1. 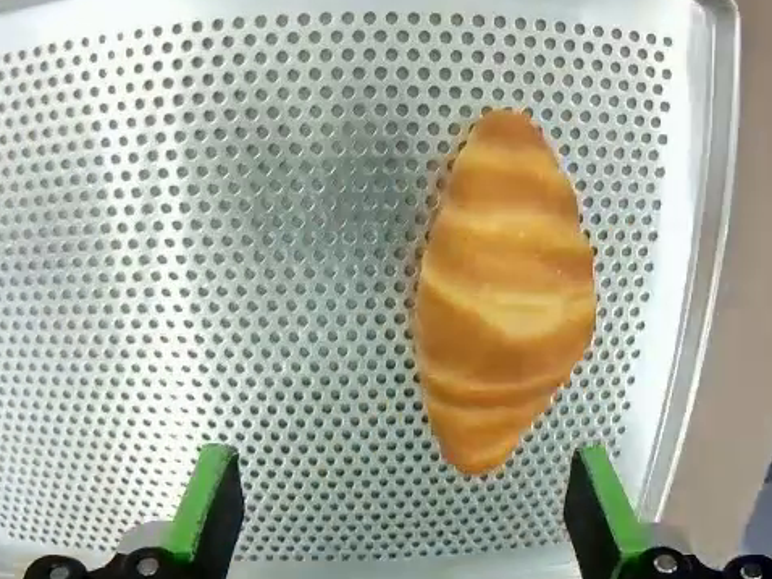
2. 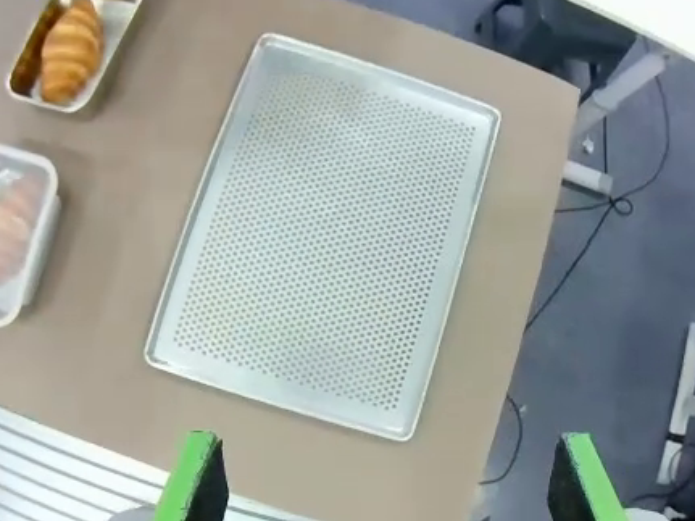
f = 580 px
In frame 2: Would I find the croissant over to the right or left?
Left.
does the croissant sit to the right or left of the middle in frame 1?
Right.
